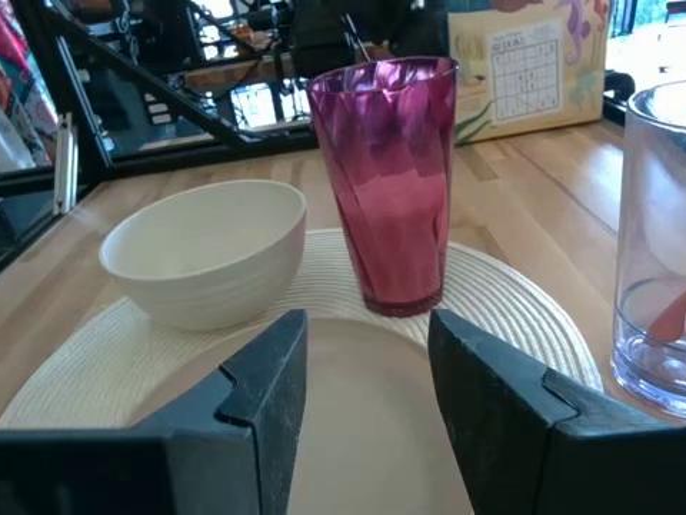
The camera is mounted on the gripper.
How far is the cup at x=388, y=178 from where the picture was taken? Report lengths in inches. Somewhere near 10.5 in.
Estimate the camera's range to the spot at pixel x=666, y=232. Report lengths in inches. Roughly 7.5 in.
What is the true 3D distance from the cup at x=388, y=178 to the spot at pixel x=433, y=79? Report lengths in inches. Roughly 2.3 in in a straight line.
the depth at the spot at pixel x=433, y=79? Report lengths in inches. Close to 9.6 in.
I'm trying to tell which is farther from the camera, the spot at pixel x=79, y=158 or the spot at pixel x=545, y=286. Probably the spot at pixel x=79, y=158.
Report the depth value at the spot at pixel x=390, y=329. Report lengths in inches. I'd estimate 12.0 in.
In this image, is the spot at pixel x=96, y=418 over 5 in away from the camera? Write 1 for yes and 0 for no. 1
Find the depth of the spot at pixel x=102, y=341. Report lengths in inches. Maybe 13.9 in.
